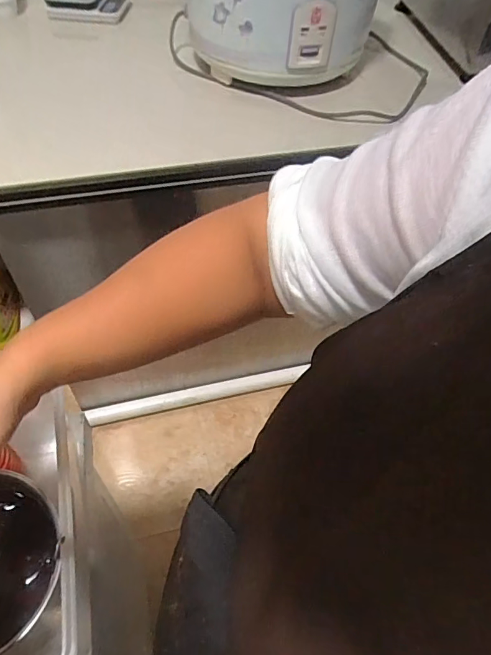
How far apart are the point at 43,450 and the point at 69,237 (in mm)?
550

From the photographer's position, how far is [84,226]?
34.56 inches

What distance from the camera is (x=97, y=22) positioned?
113.3 cm

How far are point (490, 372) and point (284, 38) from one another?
87.6 centimetres

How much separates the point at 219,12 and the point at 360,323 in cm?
85.4

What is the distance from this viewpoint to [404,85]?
114.3 centimetres

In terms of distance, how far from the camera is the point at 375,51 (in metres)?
1.146

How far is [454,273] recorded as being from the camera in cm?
19.0

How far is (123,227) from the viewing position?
0.904 meters

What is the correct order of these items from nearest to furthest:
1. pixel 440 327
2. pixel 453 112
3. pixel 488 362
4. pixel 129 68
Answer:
1. pixel 488 362
2. pixel 440 327
3. pixel 453 112
4. pixel 129 68

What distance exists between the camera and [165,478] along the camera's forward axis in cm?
121.2

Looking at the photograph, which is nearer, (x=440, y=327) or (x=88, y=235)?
(x=440, y=327)

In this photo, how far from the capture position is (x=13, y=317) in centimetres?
142.9

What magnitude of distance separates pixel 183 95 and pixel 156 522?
102.6cm

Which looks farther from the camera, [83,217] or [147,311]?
[83,217]

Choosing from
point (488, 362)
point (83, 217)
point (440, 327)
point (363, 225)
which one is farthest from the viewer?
point (83, 217)

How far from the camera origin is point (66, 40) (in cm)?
113.6

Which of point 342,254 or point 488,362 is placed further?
point 342,254

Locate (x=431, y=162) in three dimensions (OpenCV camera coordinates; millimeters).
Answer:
(81, -69, 218)

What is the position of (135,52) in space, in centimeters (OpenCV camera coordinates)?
(-25.7, -60.6, 112.1)

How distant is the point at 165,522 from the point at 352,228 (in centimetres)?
110.0

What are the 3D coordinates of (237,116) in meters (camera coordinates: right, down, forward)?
(-0.023, -0.417, 1.003)

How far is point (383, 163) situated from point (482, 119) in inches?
1.84
